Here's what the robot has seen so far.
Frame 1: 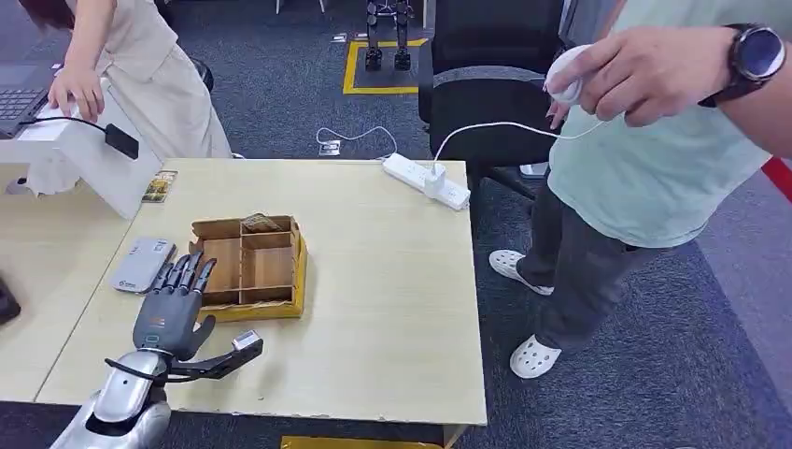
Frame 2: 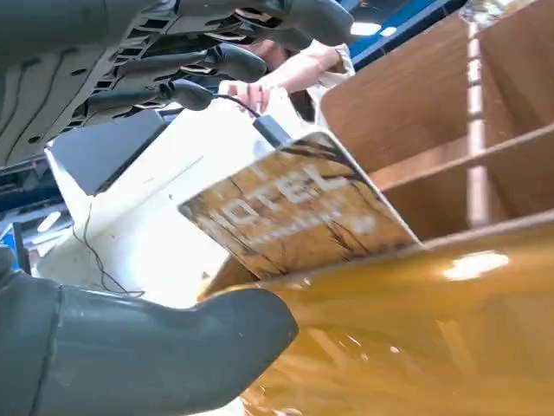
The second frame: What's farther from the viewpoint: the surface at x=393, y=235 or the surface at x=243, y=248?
The surface at x=243, y=248

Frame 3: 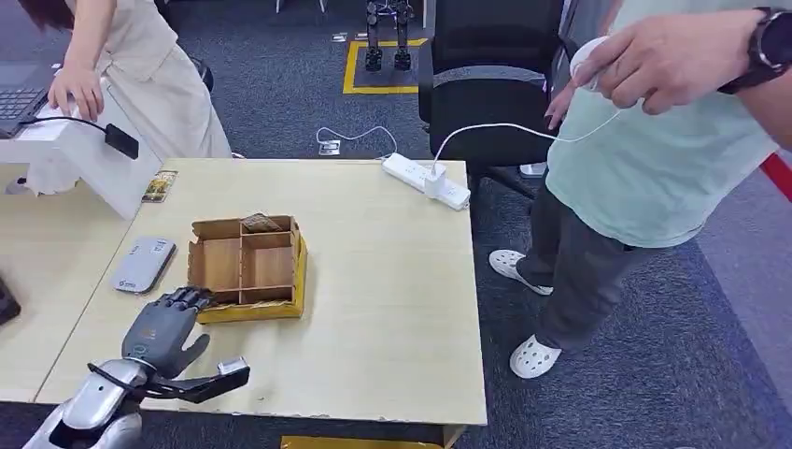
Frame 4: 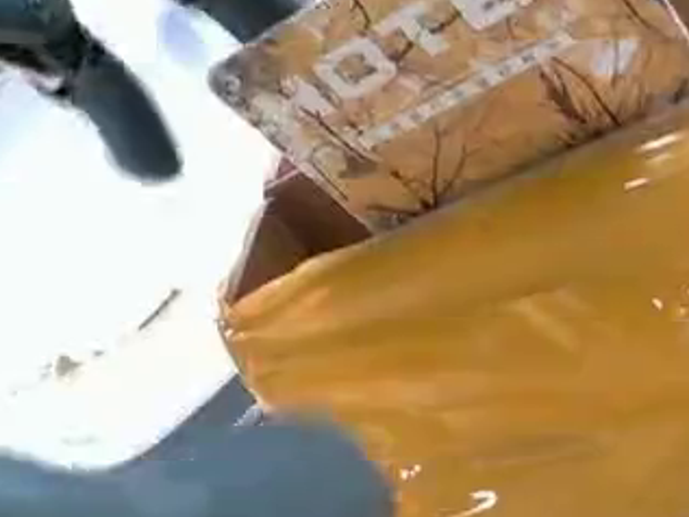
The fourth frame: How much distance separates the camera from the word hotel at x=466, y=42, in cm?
About 11.8 cm

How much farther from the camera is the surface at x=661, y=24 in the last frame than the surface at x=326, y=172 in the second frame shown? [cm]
3.0 cm

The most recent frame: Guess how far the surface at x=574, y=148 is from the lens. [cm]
About 13.0 cm

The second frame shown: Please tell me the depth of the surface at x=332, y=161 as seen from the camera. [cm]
About 8.0 cm

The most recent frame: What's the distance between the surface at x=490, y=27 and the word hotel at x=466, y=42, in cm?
About 0.4 cm

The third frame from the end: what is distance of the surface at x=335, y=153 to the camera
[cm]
About 7.9 cm

